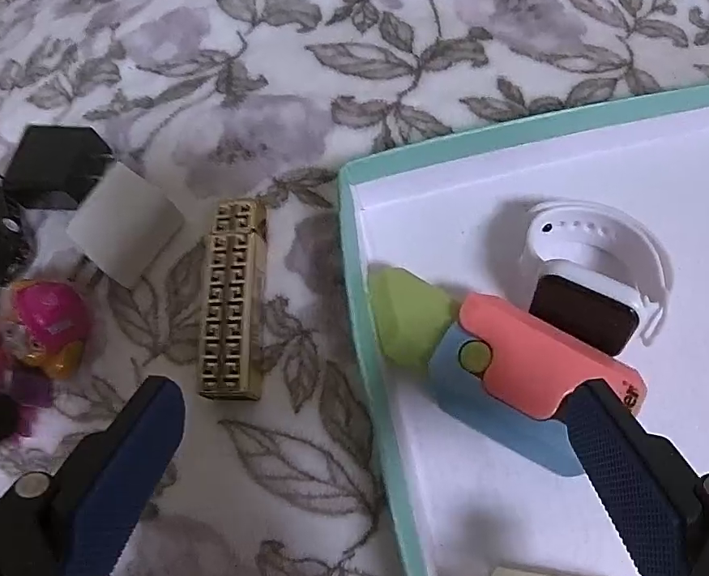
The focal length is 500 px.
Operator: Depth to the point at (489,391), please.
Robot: 0.149 m, roughly.
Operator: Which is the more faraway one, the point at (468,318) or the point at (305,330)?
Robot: The point at (305,330) is farther.
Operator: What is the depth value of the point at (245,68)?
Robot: 0.246 m, roughly.
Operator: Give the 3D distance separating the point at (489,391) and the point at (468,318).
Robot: roughly 0.025 m
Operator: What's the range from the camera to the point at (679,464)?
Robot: The depth is 0.073 m.
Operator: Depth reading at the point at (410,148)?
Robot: Depth: 0.175 m.
